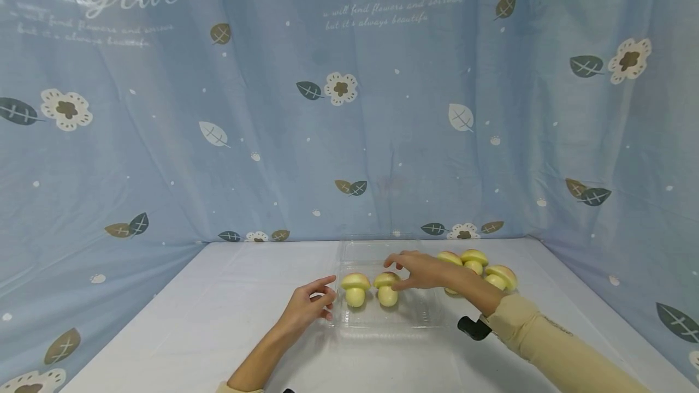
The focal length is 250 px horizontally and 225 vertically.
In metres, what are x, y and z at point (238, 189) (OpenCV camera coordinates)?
(-0.321, -0.021, 0.712)

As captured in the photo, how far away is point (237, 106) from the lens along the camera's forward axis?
619 millimetres

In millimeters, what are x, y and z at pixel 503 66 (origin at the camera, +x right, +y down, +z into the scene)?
(342, -326, 572)

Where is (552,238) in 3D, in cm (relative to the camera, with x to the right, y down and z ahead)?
(53.3, 12.4, 67.1)

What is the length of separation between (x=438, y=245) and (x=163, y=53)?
0.846 meters

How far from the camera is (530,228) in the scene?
0.731 m

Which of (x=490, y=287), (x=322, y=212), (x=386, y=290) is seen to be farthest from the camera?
(x=322, y=212)

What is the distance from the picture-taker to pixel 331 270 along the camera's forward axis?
0.614 metres

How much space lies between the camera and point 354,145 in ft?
2.148

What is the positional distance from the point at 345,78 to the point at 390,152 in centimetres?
22.5

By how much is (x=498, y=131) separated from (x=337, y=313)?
1.964ft

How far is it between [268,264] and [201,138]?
40.0 cm

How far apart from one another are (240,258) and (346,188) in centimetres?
36.4

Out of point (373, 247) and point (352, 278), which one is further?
point (373, 247)

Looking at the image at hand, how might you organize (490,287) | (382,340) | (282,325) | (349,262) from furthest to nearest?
(349,262)
(382,340)
(282,325)
(490,287)

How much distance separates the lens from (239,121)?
0.632m

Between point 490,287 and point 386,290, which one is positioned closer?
point 490,287

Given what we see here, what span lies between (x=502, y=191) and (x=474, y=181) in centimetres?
8.7

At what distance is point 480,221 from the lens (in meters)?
0.728

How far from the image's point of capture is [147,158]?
0.605m

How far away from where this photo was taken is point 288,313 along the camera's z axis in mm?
426

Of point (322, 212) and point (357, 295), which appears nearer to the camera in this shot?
point (357, 295)

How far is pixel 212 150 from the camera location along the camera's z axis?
0.661m
